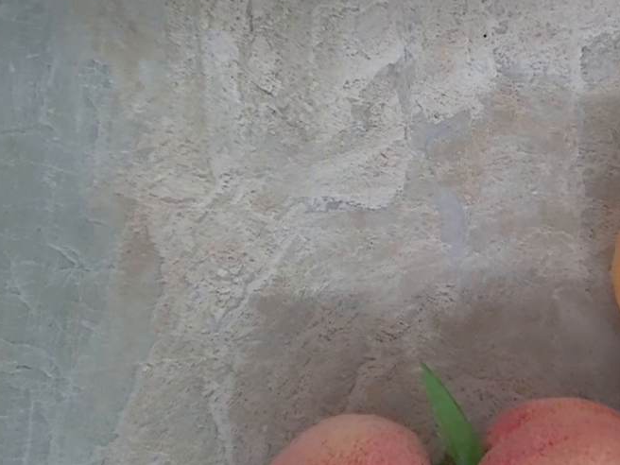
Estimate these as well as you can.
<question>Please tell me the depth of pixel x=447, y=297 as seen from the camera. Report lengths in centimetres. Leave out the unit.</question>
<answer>23.3</answer>
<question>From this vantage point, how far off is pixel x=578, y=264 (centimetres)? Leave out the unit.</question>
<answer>22.7</answer>
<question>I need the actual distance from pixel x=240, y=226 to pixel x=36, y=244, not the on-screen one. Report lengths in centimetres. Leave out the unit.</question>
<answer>6.7</answer>
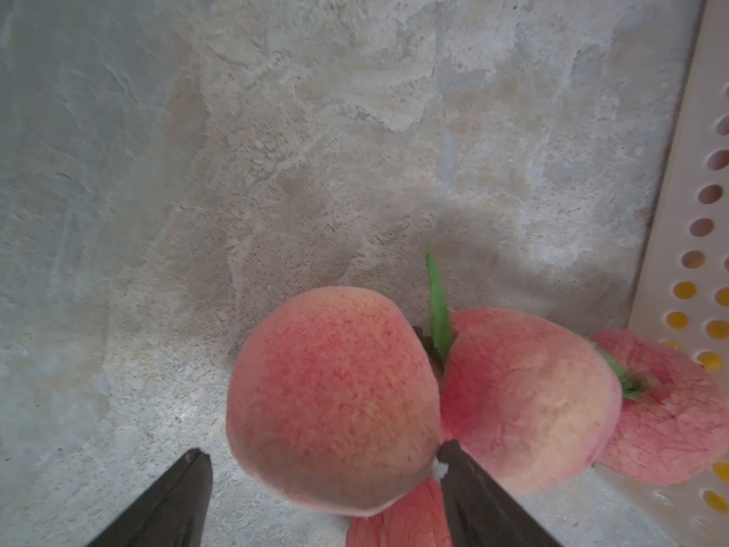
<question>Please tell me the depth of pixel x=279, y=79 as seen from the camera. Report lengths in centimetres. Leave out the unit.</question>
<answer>11.9</answer>
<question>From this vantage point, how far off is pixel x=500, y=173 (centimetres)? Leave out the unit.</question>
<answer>15.7</answer>
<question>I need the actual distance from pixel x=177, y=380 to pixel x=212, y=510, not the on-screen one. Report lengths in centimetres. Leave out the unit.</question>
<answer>6.5</answer>
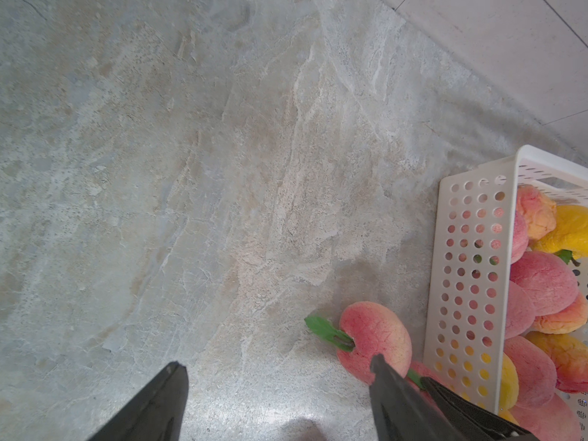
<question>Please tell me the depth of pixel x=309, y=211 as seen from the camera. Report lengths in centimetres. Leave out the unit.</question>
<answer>24.7</answer>
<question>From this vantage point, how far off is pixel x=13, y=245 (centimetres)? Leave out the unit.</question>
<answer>15.6</answer>
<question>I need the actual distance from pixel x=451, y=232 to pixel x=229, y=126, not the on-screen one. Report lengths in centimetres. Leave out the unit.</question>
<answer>26.3</answer>
